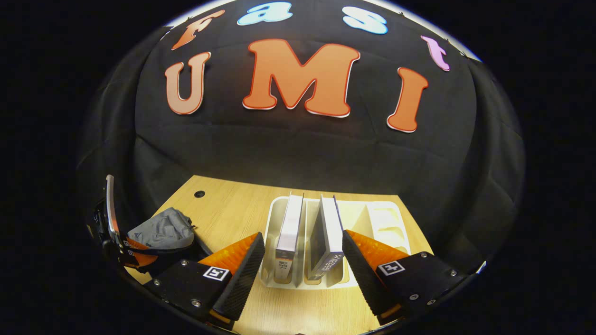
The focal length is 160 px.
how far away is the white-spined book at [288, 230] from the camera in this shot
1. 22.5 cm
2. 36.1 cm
1. 22.5 cm
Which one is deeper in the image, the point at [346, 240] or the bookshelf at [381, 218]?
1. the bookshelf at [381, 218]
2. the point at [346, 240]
1. the bookshelf at [381, 218]
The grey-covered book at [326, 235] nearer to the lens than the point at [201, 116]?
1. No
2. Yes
2. Yes
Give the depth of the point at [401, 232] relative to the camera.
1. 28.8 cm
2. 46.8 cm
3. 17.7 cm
1. 28.8 cm
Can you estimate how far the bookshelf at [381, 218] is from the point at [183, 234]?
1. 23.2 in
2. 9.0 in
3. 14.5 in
1. 23.2 in
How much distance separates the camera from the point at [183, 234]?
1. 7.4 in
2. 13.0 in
2. 13.0 in
